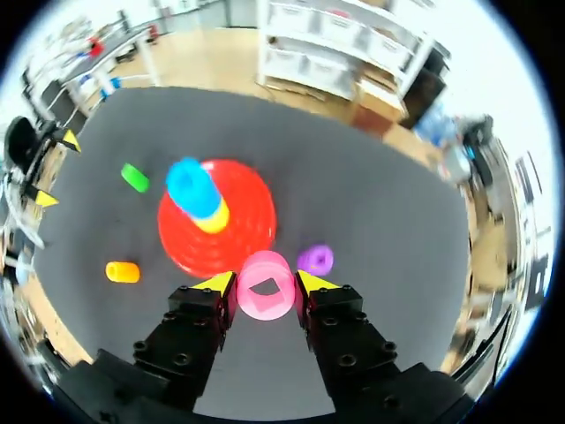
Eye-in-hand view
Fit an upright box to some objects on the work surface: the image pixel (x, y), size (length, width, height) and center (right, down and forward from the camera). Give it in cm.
green block: [132, 176]; [3.1, 2.6, 5.2]; [-23.4, -5.0, 23.0] cm

